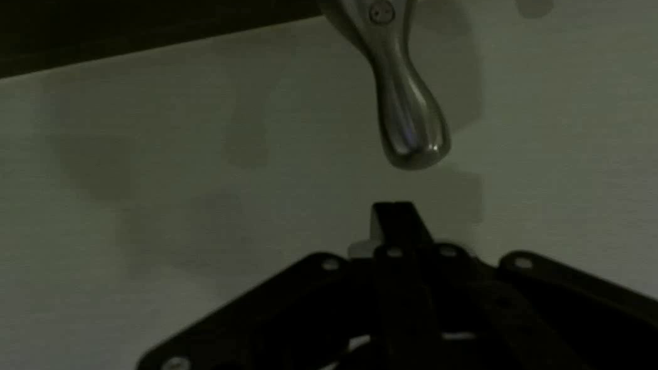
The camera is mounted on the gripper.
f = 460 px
The distance from the camera to point x=573, y=138 is 0.318 m.
From point x=573, y=138 to point x=357, y=88 it is 0.150 m.
Along the camera's viewing axis, point x=357, y=88 is 0.321 m out.
The distance of point x=391, y=95 from point x=61, y=26 is about 0.264 m.
